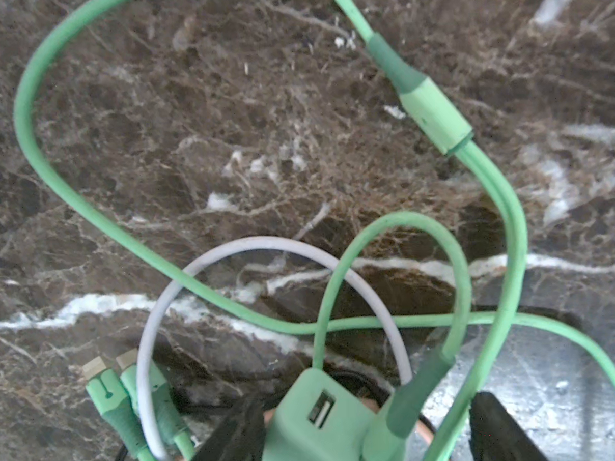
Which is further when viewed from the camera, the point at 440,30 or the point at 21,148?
the point at 21,148

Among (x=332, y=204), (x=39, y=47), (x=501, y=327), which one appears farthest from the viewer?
(x=39, y=47)

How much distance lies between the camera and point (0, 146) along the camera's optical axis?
152mm

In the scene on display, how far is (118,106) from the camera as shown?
13.6cm

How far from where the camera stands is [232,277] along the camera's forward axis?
0.439ft

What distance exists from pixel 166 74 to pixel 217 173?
0.04m

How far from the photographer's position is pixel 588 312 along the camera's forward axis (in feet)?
0.33

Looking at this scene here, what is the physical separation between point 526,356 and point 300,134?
107 mm

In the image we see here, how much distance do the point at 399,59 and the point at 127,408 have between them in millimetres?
144

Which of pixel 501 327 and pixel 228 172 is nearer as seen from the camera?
pixel 501 327

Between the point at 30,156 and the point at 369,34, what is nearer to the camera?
the point at 369,34

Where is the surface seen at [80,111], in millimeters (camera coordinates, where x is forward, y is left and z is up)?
(141, 81, 41)

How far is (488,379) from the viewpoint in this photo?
11.3cm

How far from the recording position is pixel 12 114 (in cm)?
14.8

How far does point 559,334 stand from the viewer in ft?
0.34

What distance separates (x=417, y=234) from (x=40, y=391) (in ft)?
0.55

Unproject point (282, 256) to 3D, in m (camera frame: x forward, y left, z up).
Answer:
(0.128, 0.008, -0.009)

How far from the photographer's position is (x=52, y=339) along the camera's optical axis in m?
0.16

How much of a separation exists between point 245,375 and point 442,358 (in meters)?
0.08

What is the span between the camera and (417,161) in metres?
0.11

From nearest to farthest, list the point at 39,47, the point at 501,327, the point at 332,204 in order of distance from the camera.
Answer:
the point at 501,327
the point at 332,204
the point at 39,47

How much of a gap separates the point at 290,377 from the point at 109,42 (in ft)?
0.43

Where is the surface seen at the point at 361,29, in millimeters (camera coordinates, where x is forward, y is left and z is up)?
(105, -17, 60)
